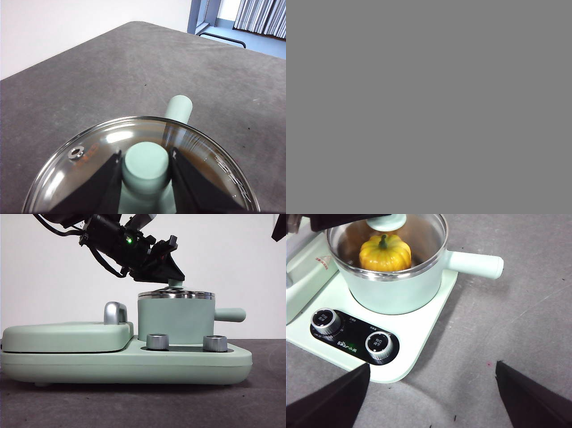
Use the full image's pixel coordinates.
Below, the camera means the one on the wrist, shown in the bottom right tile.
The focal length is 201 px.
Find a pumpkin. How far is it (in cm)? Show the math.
Location: (385, 253)
Edges: (360, 252), (411, 252)
Size in pixels = 411 − 360 = 51 px
True size ≈ 7.7 cm
Depth = focal length × true size / size in pixels = 201 × 7.7 / 51 = 30.3 cm
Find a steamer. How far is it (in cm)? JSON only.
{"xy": [398, 290], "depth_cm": 25.7}
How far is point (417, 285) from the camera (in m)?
0.265
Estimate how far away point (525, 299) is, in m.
0.408
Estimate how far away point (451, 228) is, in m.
0.507
